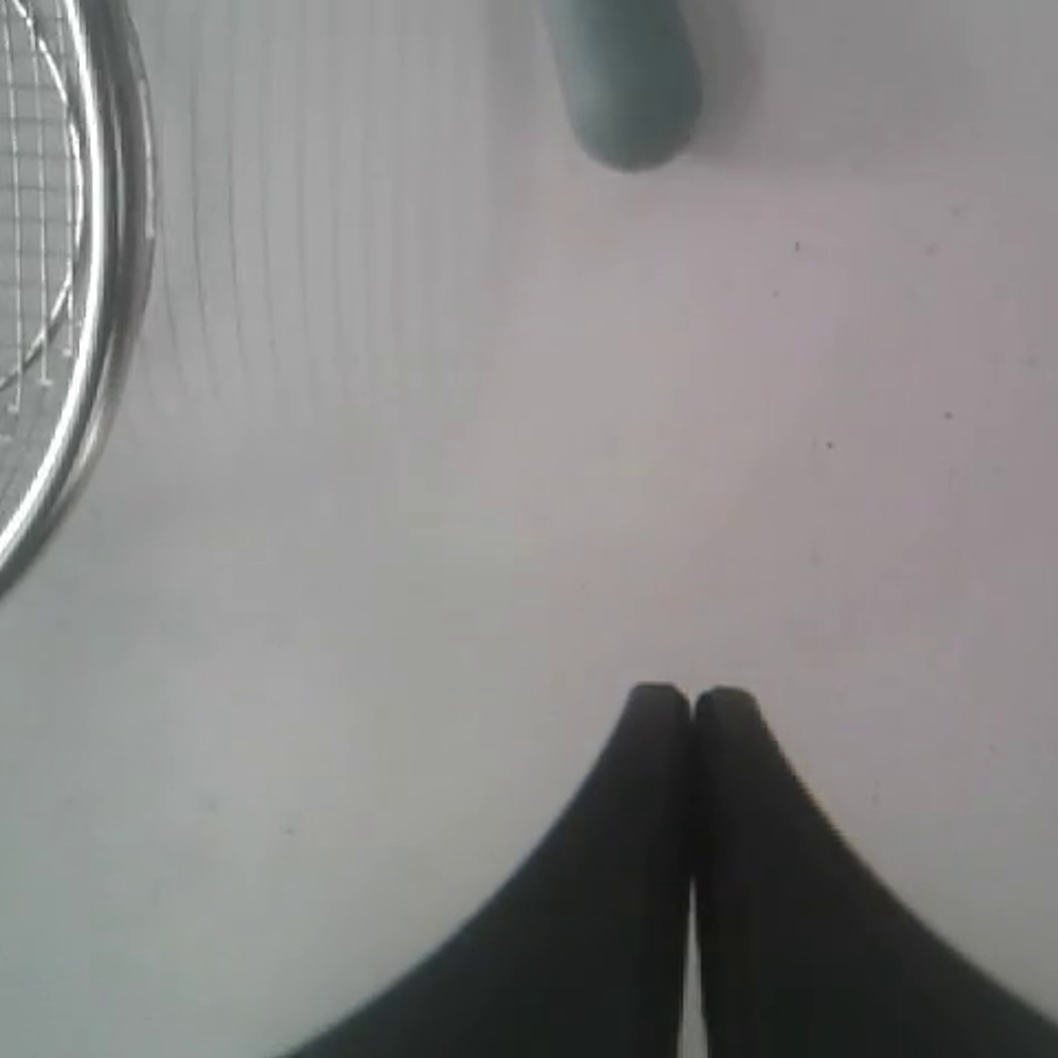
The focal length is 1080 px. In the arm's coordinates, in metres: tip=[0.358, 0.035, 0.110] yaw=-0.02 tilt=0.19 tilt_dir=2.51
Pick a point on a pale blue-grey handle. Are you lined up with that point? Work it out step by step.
Pale blue-grey handle: at (629, 67)
Going straight down, the gripper lands at: (767, 531)
Error right in the picture ~ -0.027 m
Error up in the picture ~ 0.085 m
Picture right, in the arm's axes = (cos(yaw), sin(yaw)) = (cos(-0.02), sin(-0.02)) = (1.000, -0.020)
Picture up, in the arm's axes = (-sin(yaw), cos(yaw)) = (0.020, 1.000)
Move = error right * picture right + error up * picture up = -0.027 * (1.000, -0.020) + 0.085 * (0.020, 1.000) = (-0.025, 0.086) m
New position = tip + move = (0.358, 0.035) + (-0.025, 0.086) = (0.333, 0.121) m
Length of the move = sqrt((-0.025)**2 + 0.086**2) = 0.090 m
Lined up (within 0.02 m)? 0.090 >= 0.02, so no
